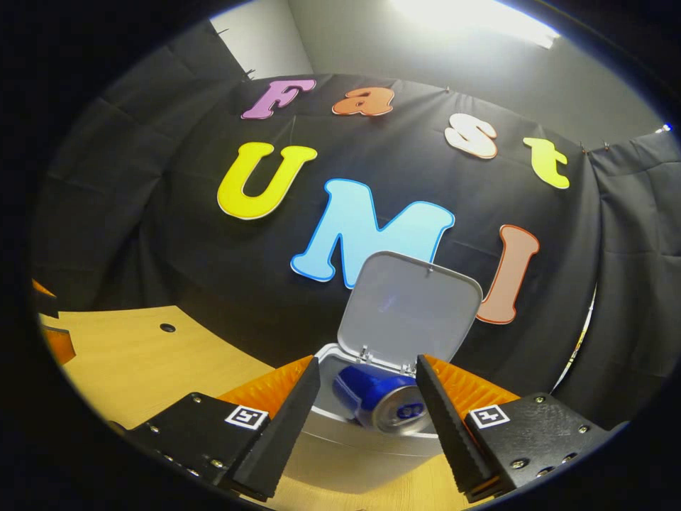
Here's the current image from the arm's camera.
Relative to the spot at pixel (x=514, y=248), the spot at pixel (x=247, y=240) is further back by fourteen centimetres.
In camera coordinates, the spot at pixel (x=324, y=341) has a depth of fifty-five centimetres.
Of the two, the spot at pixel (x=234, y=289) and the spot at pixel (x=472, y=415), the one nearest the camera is the spot at pixel (x=472, y=415).
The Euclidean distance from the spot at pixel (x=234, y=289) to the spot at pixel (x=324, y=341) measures thirty-one centimetres.
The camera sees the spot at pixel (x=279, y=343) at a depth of fifty-eight centimetres.
